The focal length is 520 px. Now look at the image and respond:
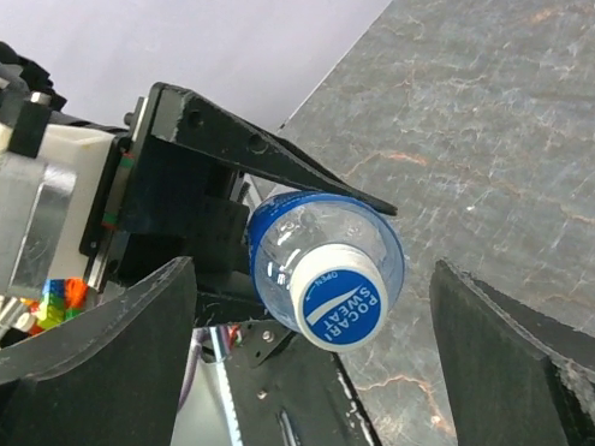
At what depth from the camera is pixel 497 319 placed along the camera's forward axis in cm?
9.6

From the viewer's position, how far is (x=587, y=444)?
0.201 ft

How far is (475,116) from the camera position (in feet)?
1.481

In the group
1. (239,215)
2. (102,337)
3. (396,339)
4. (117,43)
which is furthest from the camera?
(117,43)

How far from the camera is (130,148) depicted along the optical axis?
8.26 inches

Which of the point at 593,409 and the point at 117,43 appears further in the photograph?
the point at 117,43

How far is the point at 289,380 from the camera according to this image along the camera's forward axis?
45.4cm

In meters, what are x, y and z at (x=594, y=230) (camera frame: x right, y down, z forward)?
(0.188, 0.005, 0.320)

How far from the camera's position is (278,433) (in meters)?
0.431

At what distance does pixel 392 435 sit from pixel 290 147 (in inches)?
8.37

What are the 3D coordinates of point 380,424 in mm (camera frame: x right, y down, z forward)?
(59, 143, 368)

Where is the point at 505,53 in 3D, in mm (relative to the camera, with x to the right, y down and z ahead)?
(190, -155, 462)

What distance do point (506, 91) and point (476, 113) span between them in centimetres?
3.0

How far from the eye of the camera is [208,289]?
0.232 meters

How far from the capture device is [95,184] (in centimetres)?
20.5

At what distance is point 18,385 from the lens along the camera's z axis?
0.208 feet

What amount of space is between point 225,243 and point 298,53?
55.6 centimetres

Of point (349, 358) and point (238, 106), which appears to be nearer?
point (349, 358)

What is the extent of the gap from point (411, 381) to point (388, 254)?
0.195 m

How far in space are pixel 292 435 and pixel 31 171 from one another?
331 millimetres

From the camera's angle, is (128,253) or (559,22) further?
(559,22)

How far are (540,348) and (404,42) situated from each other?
577mm

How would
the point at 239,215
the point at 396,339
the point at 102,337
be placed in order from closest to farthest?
the point at 102,337, the point at 239,215, the point at 396,339
